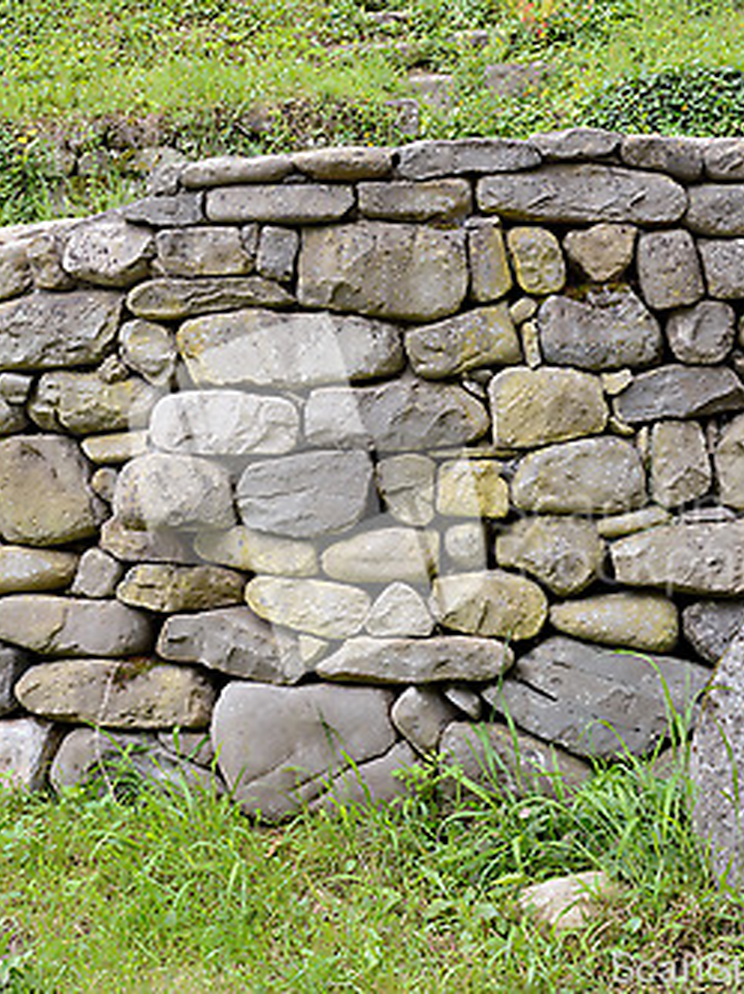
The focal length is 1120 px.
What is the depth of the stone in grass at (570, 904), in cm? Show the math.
Opposite edges: (524, 913), (623, 891)
True span ≈ 23.7 cm
Apparent span = √((623 − 524)² + (913 − 891)²) = 101 px
Depth = focal length × true span ÷ apparent span = 1120 × 23.7 ÷ 101 = 262.8 cm
